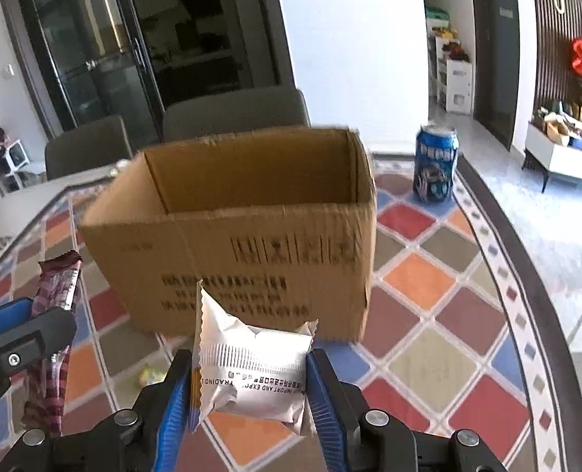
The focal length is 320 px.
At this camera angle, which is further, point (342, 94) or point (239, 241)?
point (342, 94)

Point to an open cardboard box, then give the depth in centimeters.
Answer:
(246,236), 20.6 centimeters

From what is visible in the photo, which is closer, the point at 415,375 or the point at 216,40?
the point at 415,375

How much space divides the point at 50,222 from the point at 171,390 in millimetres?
708

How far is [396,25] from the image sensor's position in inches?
42.30

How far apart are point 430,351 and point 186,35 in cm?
377.7

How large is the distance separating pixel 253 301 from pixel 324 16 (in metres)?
1.293

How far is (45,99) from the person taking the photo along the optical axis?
142.5cm

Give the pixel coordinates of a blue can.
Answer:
[435,163]

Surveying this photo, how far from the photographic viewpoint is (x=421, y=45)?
1112mm

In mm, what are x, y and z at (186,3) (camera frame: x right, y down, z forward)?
(-1009, -2589, 2681)

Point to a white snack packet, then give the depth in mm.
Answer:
(254, 371), 96 mm

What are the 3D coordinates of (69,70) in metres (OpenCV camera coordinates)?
(-1.250, -1.041, 1.381)

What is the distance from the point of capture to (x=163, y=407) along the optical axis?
0.233ft

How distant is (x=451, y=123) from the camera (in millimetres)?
2783

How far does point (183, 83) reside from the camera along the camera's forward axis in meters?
3.122

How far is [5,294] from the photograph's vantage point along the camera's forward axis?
1.282 feet

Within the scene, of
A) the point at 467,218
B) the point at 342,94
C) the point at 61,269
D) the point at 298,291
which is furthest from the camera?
the point at 342,94

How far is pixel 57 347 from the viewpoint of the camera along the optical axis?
10.5 cm

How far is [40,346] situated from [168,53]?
3.824m
